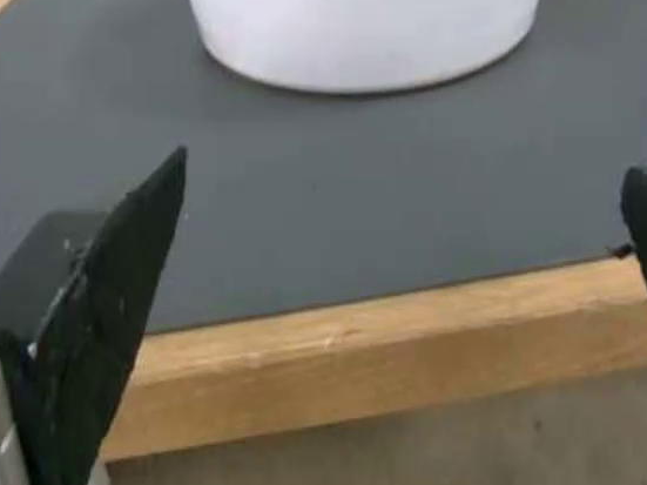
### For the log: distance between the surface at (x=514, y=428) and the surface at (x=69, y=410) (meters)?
1.105 m.

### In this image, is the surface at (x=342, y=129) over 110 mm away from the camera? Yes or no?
Yes.

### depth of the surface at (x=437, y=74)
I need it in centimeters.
25.4 cm.

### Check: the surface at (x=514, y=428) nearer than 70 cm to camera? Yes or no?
No.

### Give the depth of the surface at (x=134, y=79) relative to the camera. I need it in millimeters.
291 mm.

